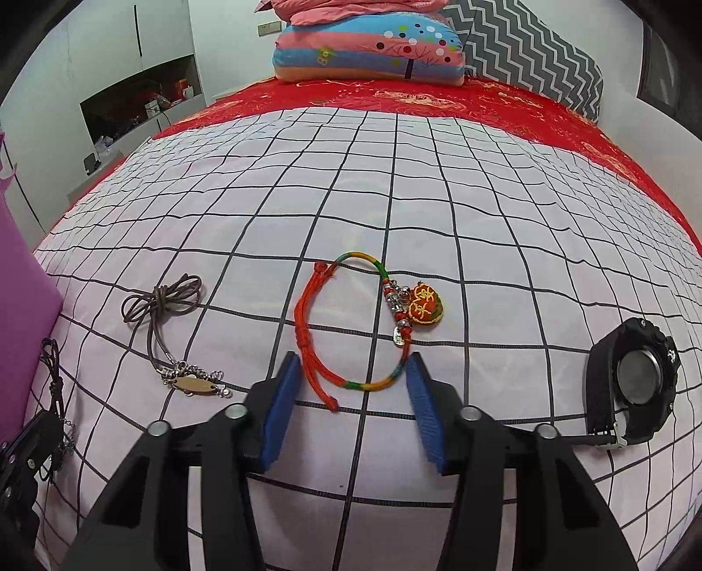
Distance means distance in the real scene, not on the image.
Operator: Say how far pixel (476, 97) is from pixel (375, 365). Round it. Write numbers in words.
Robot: Eighty-seven centimetres.
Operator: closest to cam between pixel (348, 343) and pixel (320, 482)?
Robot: Pixel (320, 482).
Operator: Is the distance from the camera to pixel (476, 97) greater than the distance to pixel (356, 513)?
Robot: Yes.
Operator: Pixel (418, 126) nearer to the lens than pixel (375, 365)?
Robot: No.
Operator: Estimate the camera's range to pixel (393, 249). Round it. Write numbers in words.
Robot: Sixteen centimetres.
